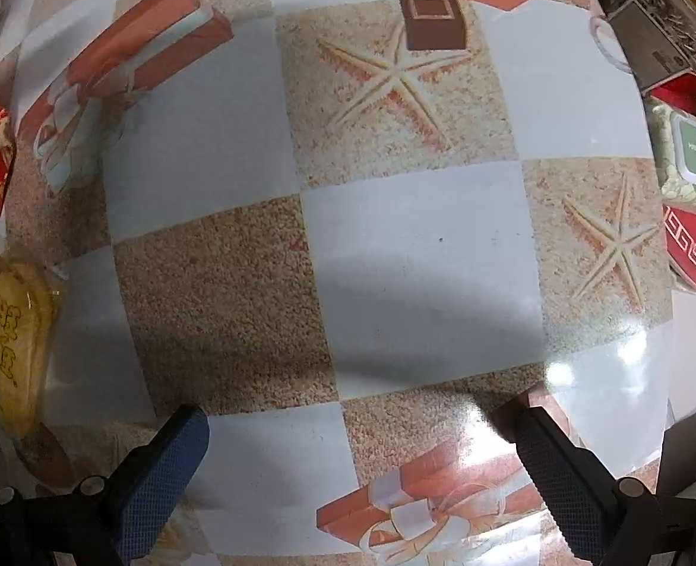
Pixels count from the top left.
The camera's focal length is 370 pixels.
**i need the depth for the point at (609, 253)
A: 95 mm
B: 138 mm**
A

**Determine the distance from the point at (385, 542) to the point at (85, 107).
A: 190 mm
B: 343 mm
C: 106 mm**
A

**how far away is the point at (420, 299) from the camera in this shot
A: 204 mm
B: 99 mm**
B

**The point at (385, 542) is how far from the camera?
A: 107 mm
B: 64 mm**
A

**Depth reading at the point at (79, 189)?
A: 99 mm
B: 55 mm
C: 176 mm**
A

